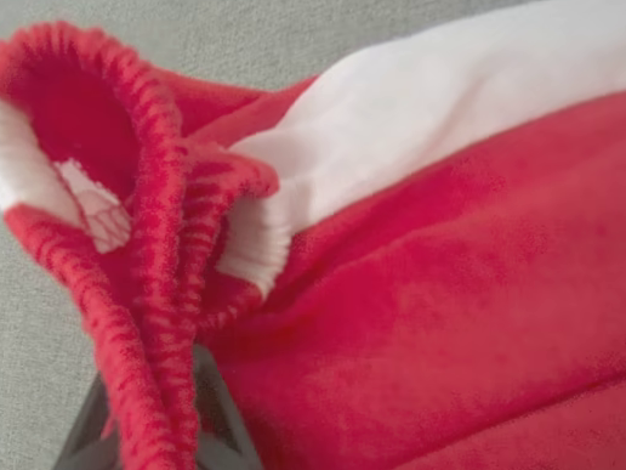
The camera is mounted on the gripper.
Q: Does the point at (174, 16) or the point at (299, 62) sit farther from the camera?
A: point at (174, 16)
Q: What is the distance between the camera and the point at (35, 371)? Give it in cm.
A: 23.3
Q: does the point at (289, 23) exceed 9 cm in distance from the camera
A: yes
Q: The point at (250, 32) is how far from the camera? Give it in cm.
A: 22.5
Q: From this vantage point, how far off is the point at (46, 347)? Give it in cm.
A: 23.2
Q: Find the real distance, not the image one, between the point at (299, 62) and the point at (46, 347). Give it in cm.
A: 14.8
